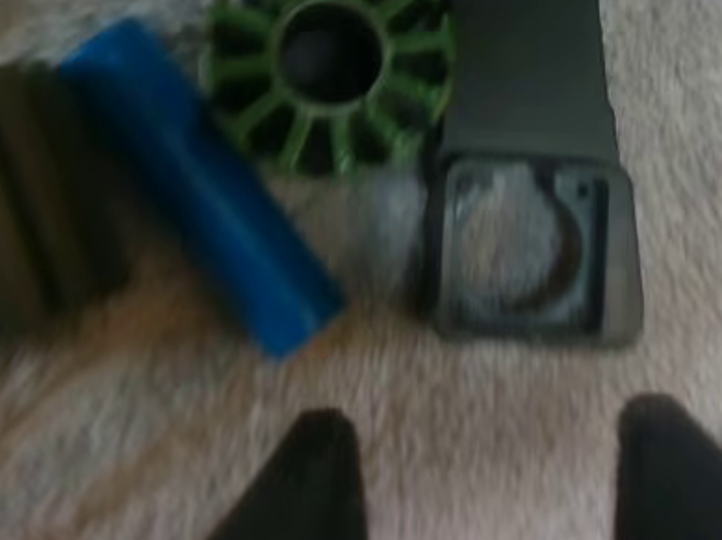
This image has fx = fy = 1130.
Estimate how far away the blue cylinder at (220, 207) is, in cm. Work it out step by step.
True size ~ 6.1 cm
Edge pixels: (97, 37), (312, 335)
Apparent size = sqrt((312 - 97)**2 + (335 - 37)**2) = 367 px
Distance = focal length * true size / apparent size = 1130 * 6.1 / 367 = 18.8 cm
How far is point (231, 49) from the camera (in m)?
0.174
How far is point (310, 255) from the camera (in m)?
0.199
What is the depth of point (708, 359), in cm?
21.6
